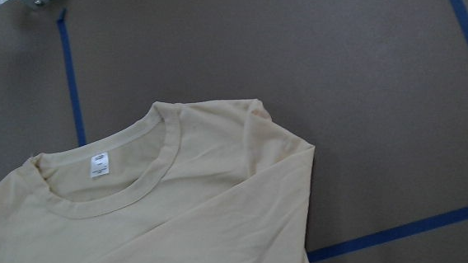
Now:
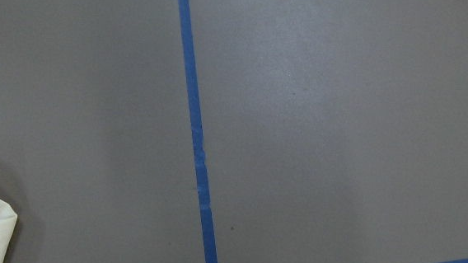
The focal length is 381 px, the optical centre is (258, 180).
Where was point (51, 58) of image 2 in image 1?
[300, 3]
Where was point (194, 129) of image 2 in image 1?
[466, 33]
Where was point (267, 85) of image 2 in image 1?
out of view
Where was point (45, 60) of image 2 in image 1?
[295, 7]
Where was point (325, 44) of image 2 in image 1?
out of view
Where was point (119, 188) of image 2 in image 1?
[401, 105]
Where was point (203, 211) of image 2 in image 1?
out of view
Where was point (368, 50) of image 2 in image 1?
out of view
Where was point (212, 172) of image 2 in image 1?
out of view
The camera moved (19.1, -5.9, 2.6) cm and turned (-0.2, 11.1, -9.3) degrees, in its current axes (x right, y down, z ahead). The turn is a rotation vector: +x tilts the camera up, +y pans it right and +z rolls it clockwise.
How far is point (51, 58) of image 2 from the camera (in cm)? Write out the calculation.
Same point in image 1: (300, 3)
Lens distortion: small
With the camera's turn undone = (300, 3) rotated by (0.2, -11.1, 9.3) degrees = (254, 6)
Parallax in x = 254 - 51 = 203 px
Pixels from centre = 254 - 258 = -4 px
Depth = (focal length · move right - pixels from centre · move ahead) / parallax = (381 · 19.1 - (-4) · 2.6) / 203 = (7277.1 - (-10.4)) / 203 = 7287.5 / 203 = 35.9 cm
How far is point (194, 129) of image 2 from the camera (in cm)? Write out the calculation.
Same point in image 1: (466, 33)
Lens distortion: small
With the camera's turn undone = (466, 33) rotated by (0.2, -11.1, 9.3) degrees = (397, 71)
Parallax in x = 397 - 194 = 203 px
Pixels from centre = 397 - 258 = 139 px
Depth = (focal length · move right - pixels from centre · move ahead) / parallax = (381 · 19.1 - 139 · 2.6) / 203 = (7277.1 - 361.4) / 203 = 6915.7 / 203 = 34.1 cm
